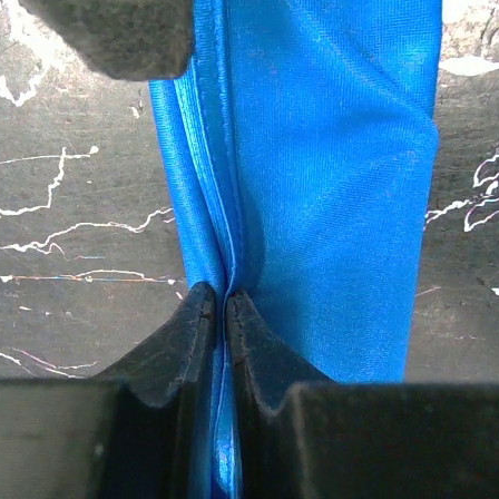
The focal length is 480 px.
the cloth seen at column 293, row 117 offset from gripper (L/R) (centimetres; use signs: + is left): -1.9
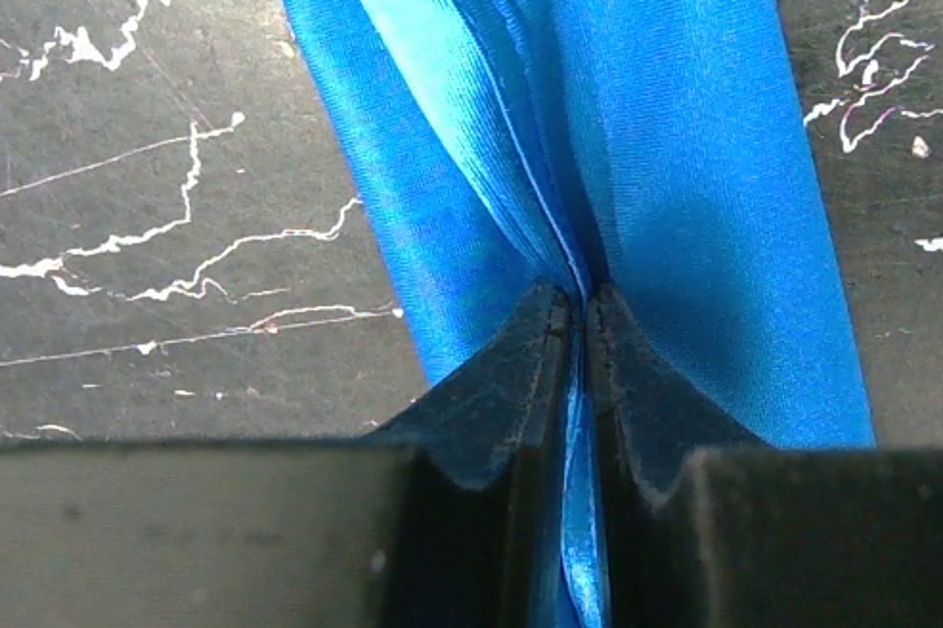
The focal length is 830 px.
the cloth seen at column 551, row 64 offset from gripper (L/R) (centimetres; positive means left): 0.4
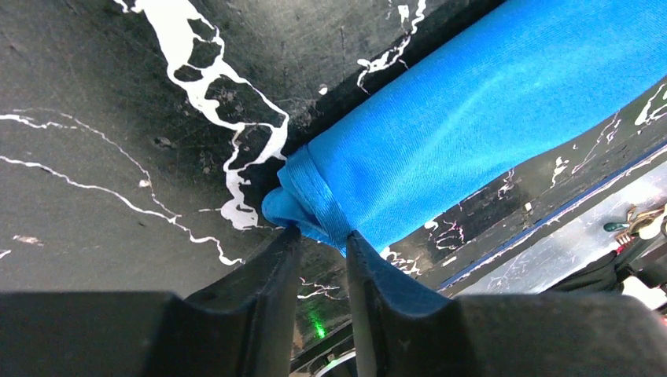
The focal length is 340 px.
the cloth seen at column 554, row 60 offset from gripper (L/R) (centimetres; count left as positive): -7.4
